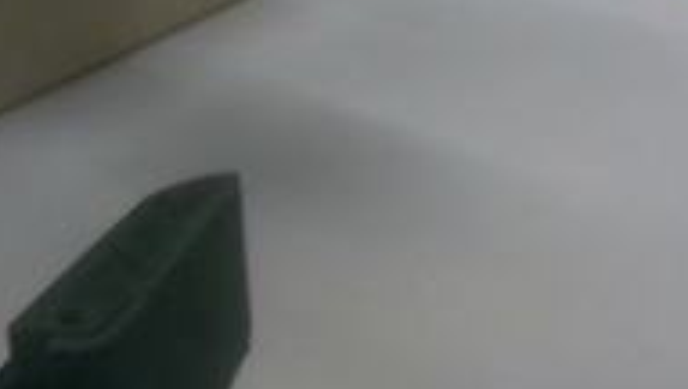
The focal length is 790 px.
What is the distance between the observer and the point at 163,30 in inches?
17.79

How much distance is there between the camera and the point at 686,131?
330mm

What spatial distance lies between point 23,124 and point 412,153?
18.8cm

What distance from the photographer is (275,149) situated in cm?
35.4

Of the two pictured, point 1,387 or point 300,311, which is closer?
point 1,387

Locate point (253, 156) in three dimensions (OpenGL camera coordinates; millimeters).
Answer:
(-38, 17, -353)

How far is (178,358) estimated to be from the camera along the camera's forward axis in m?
0.083

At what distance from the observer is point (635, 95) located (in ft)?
1.174

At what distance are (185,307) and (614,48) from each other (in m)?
0.361

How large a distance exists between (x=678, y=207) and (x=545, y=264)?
0.206 ft

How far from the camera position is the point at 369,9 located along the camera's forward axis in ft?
1.515

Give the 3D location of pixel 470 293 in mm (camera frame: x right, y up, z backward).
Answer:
(44, -34, -270)

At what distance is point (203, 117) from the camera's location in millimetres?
383

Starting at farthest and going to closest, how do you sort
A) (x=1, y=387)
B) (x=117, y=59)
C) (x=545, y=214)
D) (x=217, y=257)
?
(x=117, y=59) → (x=545, y=214) → (x=217, y=257) → (x=1, y=387)

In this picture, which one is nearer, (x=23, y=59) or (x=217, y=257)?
(x=217, y=257)

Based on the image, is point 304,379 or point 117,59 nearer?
point 304,379

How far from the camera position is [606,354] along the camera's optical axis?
0.240 m

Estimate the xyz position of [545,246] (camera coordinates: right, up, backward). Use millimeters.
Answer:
(75, -19, -283)

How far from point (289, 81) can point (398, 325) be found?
17.8 centimetres

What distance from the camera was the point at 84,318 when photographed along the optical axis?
0.237 ft

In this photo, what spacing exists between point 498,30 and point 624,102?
0.097m

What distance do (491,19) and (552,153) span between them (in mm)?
134

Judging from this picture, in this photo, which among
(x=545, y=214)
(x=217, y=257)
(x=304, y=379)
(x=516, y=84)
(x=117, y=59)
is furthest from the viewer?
(x=117, y=59)
